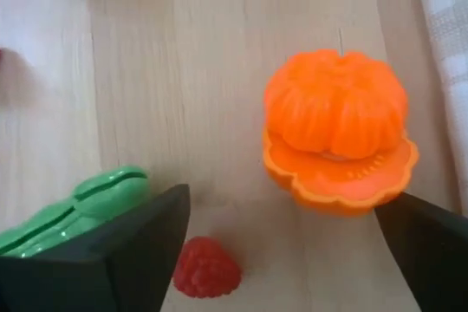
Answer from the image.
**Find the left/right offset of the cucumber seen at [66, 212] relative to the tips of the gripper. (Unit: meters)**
0.089 m to the left

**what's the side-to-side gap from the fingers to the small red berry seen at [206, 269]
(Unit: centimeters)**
3.1 cm to the left

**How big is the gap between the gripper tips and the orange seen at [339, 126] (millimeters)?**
approx. 38 mm

